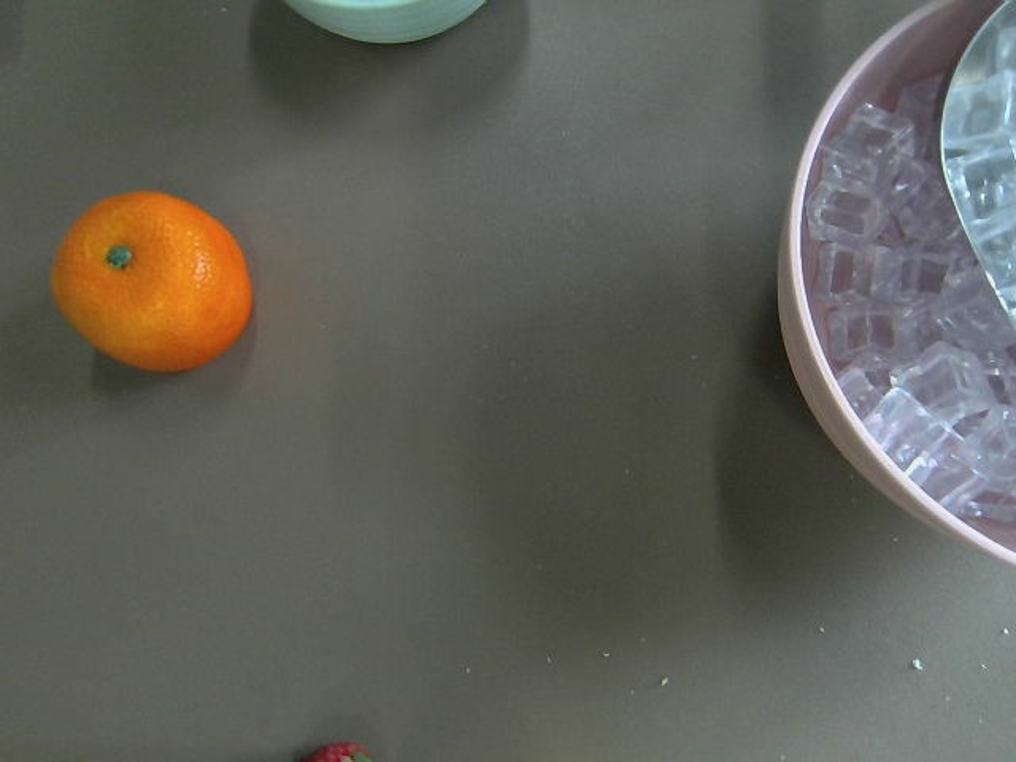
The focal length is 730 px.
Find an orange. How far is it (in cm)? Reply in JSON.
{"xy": [150, 278], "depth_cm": 27.8}
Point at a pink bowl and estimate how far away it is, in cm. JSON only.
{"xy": [926, 43], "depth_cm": 23.4}
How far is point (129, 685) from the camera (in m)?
0.303
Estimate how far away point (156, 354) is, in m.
0.291
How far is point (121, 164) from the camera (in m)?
0.349
